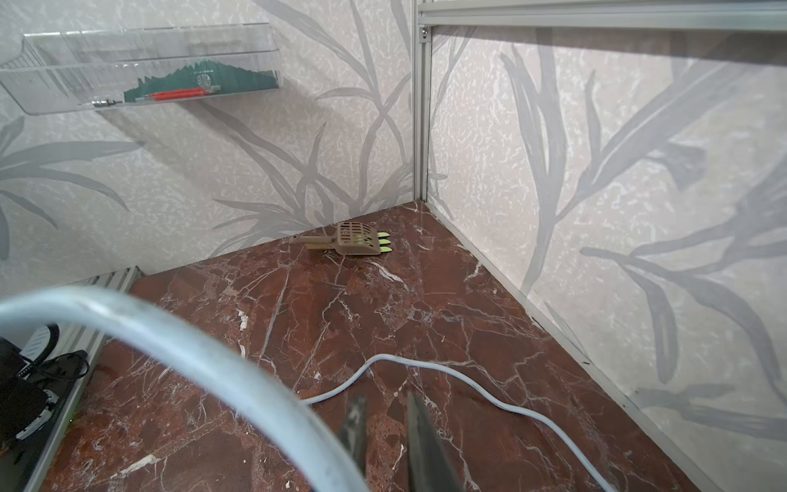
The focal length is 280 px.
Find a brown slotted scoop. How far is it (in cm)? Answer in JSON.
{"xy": [356, 238], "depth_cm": 60.5}
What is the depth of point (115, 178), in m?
0.546
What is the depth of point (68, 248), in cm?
58.0
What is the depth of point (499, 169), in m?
0.506
